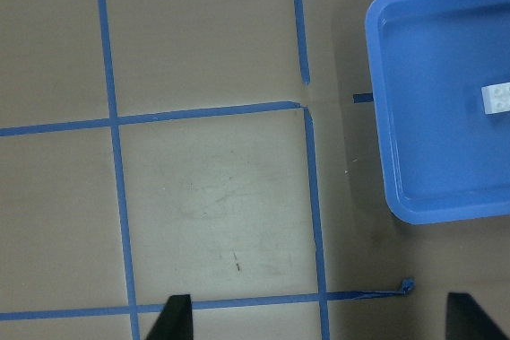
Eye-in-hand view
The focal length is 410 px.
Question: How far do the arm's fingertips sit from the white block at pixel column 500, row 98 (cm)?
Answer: 40.4cm

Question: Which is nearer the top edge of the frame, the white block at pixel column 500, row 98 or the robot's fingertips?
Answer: the white block at pixel column 500, row 98

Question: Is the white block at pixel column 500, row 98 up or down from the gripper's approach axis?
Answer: up

